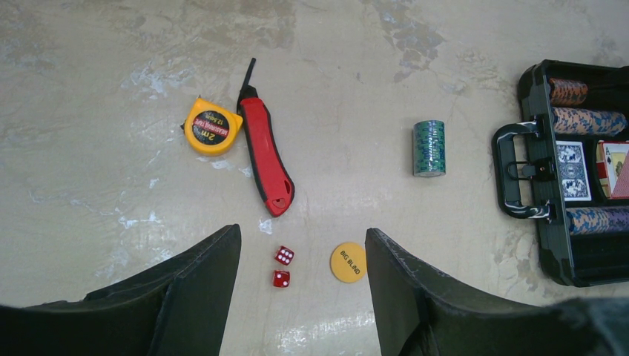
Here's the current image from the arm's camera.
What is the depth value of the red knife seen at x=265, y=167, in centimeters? 36.6 centimeters
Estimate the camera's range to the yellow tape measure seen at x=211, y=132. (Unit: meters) 0.356 meters
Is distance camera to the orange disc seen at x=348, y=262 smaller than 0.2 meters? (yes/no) no
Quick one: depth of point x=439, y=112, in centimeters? 46.1 centimeters
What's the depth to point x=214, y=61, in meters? 0.389 meters
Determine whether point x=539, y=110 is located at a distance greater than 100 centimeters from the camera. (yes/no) no
